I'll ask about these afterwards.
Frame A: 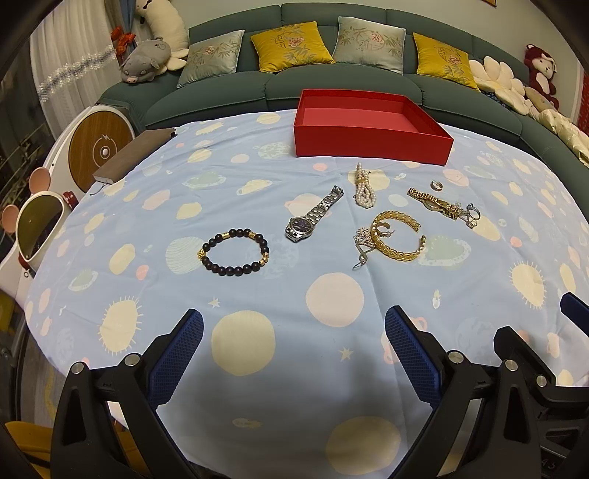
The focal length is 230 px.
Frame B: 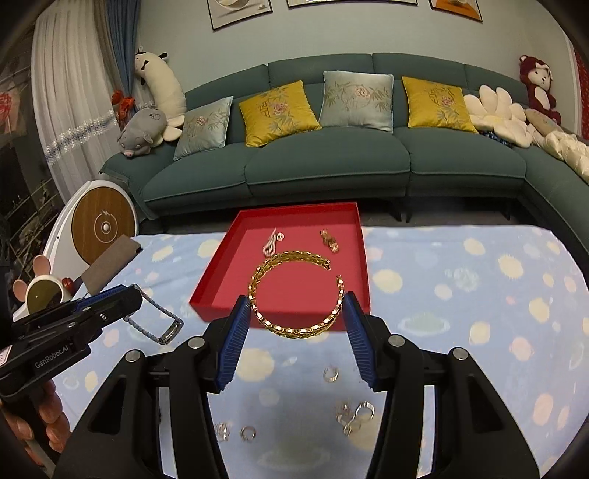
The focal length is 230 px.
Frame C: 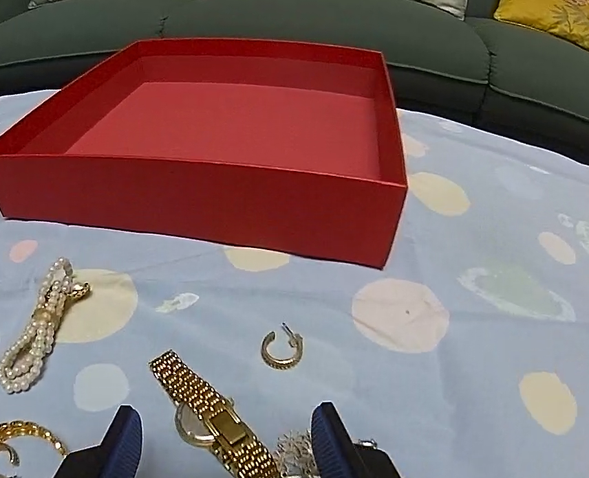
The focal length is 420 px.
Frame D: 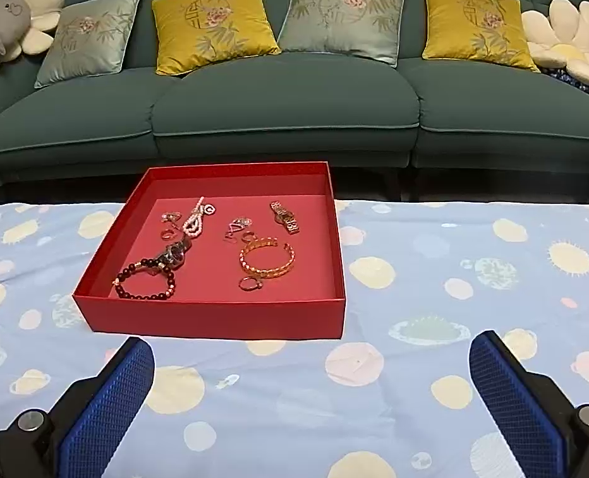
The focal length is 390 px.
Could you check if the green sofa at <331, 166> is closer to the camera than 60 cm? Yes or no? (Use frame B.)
no
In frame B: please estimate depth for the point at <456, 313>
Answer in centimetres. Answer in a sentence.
Looking through the camera, the point at <456, 313> is about 24.2 cm away.
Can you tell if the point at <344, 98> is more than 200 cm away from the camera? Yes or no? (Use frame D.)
no
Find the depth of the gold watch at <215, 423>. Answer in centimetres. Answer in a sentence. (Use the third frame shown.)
The depth of the gold watch at <215, 423> is 13.9 cm.
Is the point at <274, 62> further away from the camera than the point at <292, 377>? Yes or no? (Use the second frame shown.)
yes
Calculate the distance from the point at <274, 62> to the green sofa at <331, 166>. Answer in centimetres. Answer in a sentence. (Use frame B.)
The vector from the point at <274, 62> to the green sofa at <331, 166> has a length of 102.1 cm.
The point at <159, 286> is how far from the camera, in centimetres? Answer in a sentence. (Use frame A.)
The distance from the camera to the point at <159, 286> comes out to 19.4 cm.
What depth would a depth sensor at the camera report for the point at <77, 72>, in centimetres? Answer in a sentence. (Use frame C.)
Looking through the camera, the point at <77, 72> is about 88.9 cm away.
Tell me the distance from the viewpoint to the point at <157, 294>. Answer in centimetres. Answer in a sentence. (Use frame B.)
Relative to the camera, the point at <157, 294> sits at a depth of 37.4 cm.
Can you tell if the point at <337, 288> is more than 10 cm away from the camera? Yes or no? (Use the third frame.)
yes
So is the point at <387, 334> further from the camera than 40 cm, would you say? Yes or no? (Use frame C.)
no
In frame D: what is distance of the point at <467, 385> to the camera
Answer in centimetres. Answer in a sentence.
The point at <467, 385> appears at a camera distance of 27.6 cm.
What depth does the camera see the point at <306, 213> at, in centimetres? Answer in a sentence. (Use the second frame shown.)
Seen from the camera, the point at <306, 213> lies at a depth of 44.3 cm.
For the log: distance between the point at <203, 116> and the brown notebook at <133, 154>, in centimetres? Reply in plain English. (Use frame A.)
Straight-line distance, the point at <203, 116> to the brown notebook at <133, 154>: 65.7 cm.
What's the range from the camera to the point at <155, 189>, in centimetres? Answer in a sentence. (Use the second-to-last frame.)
From where the picture was taken, the point at <155, 189> is about 20.0 cm away.
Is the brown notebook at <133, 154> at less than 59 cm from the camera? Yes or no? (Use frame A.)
yes
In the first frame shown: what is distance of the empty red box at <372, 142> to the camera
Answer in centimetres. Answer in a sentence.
By my estimate, the empty red box at <372, 142> is 27.9 cm from the camera.
